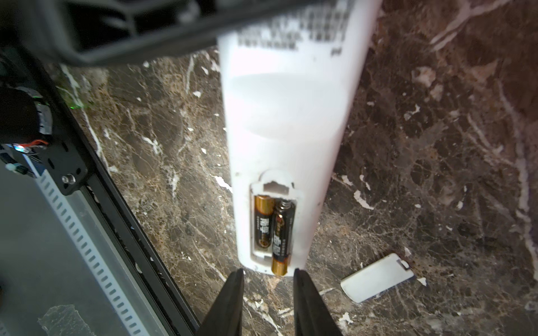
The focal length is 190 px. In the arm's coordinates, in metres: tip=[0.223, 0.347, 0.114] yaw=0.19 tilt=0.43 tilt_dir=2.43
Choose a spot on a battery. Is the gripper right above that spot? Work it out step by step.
Battery: pixel (284, 211)
Spot straight below the gripper: (272, 262)
Offset right in the picture ≈ 0.008 m
Offset up in the picture ≈ 0.032 m
Picture right, in the arm's axes = (cos(yaw), sin(yaw)) = (cos(0.19), sin(0.19)) = (0.982, 0.189)
Picture up, in the arm's axes = (-sin(yaw), cos(yaw)) = (-0.189, 0.982)
Move = offset right * picture right + offset up * picture up = 0.008 * (0.982, 0.189) + 0.032 * (-0.189, 0.982) = (0.002, 0.033) m
New position = tip + move = (0.223, 0.347) + (0.002, 0.033) = (0.225, 0.380) m
Length of the move = sqrt(0.002^2 + 0.033^2) = 0.033 m
Lined up (within 0.02 m)? 0.033 >= 0.02, so no
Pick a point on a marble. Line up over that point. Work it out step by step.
Marble: pixel (438, 155)
Spot straight below the gripper: (272, 262)
Offset right in the picture ≈ 0.117 m
Offset up in the picture ≈ 0.056 m
Picture right, in the arm's axes = (cos(yaw), sin(yaw)) = (cos(0.19), sin(0.19)) = (0.982, 0.189)
Picture up, in the arm's axes = (-sin(yaw), cos(yaw)) = (-0.189, 0.982)
Move = offset right * picture right + offset up * picture up = 0.117 * (0.982, 0.189) + 0.056 * (-0.189, 0.982) = (0.104, 0.077) m
New position = tip + move = (0.223, 0.347) + (0.104, 0.077) = (0.327, 0.424) m
Length of the move = sqrt(0.104^2 + 0.077^2) = 0.129 m
Lined up before moving (within 0.02 m)? 0.129 >= 0.02, so no
